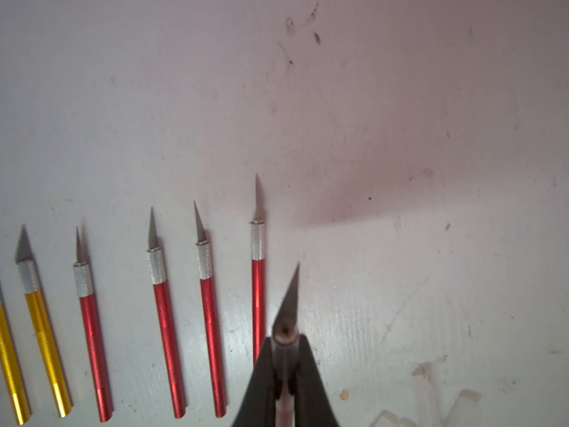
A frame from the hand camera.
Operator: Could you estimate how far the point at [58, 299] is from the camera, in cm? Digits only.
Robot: 17.2
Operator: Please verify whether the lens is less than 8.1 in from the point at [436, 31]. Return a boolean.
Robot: true
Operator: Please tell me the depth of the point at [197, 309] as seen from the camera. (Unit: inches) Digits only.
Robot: 6.2
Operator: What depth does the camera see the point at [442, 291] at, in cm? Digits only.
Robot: 13.4
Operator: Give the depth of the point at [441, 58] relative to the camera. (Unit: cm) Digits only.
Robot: 11.4
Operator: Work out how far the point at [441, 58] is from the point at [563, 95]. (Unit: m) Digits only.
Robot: 0.058
